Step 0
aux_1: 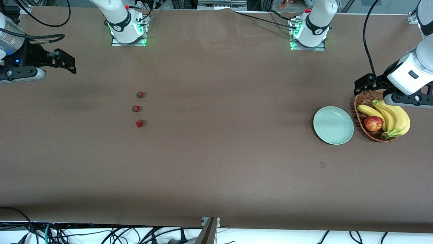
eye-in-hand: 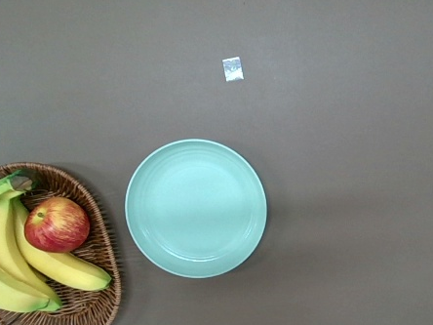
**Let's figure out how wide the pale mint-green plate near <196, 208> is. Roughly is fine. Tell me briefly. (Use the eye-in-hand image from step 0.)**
Looks like 0.20 m.

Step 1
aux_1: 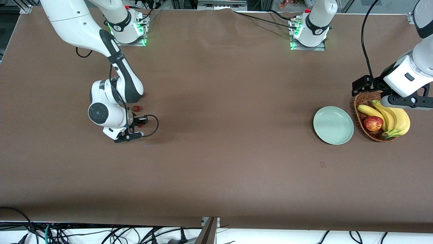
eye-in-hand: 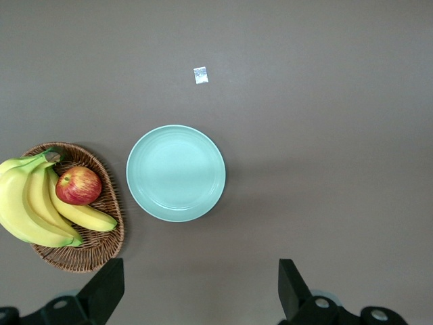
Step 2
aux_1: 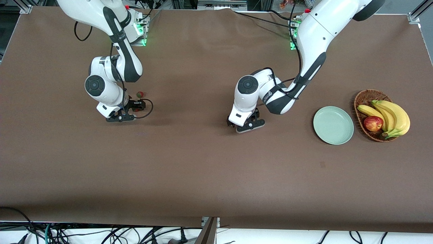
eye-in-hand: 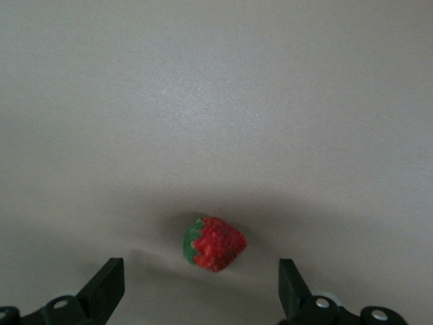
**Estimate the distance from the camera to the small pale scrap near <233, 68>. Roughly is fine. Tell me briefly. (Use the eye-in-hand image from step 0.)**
Roughly 0.52 m.

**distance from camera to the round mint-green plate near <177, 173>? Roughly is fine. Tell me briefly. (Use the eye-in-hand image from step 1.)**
The round mint-green plate near <177, 173> sits about 0.54 m away.

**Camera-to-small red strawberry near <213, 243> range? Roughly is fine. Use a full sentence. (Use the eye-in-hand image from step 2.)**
The camera is 0.15 m from the small red strawberry near <213, 243>.

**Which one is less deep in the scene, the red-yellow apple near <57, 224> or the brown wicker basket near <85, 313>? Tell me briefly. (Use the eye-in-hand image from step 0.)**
I'd say the red-yellow apple.

